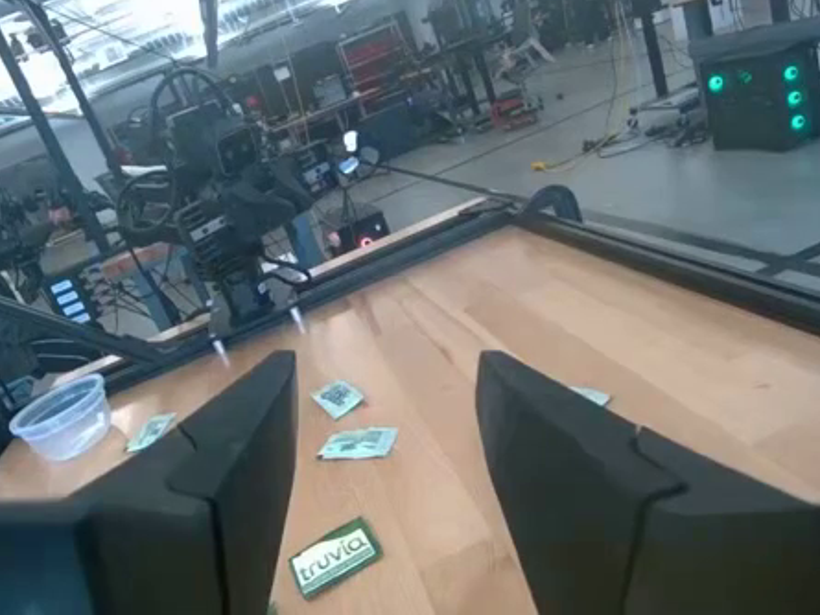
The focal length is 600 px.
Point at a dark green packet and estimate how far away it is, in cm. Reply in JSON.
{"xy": [345, 551], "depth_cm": 35.5}
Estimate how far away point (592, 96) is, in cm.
423.1
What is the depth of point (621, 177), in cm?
340.3
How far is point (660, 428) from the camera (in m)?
0.354
